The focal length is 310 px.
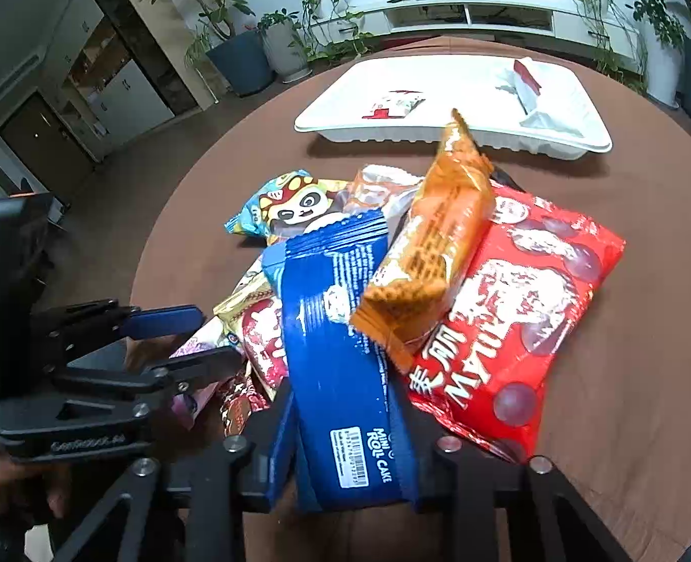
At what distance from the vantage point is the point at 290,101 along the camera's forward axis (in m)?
0.376

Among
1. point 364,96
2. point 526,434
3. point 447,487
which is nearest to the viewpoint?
point 447,487

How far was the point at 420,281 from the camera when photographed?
9.5 cm

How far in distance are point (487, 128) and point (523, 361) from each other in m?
0.168

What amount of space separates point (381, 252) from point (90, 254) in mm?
2542

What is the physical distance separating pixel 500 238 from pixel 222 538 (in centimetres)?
12.4

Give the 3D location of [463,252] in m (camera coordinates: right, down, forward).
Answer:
(0.040, -0.010, 0.100)

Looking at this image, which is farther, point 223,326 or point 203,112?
point 203,112

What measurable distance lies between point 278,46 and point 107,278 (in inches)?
72.82

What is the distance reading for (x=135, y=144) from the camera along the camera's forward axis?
2.953 metres

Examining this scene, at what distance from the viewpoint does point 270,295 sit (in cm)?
14.2

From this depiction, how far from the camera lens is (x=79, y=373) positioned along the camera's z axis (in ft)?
0.278

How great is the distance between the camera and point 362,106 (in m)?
0.290

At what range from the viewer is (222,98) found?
238.4 cm

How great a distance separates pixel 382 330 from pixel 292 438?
4.5 cm

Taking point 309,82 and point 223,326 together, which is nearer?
point 223,326

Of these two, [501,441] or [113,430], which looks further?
[501,441]

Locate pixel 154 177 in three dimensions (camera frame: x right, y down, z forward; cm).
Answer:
(-139.8, -79.7, 190.6)

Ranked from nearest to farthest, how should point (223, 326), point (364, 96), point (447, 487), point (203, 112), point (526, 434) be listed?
1. point (447, 487)
2. point (526, 434)
3. point (223, 326)
4. point (364, 96)
5. point (203, 112)

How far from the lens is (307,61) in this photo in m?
1.769

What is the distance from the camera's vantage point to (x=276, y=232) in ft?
0.602

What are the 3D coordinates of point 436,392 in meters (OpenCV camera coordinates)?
(0.034, 0.041, 0.108)

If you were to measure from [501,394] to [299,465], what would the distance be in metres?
0.076
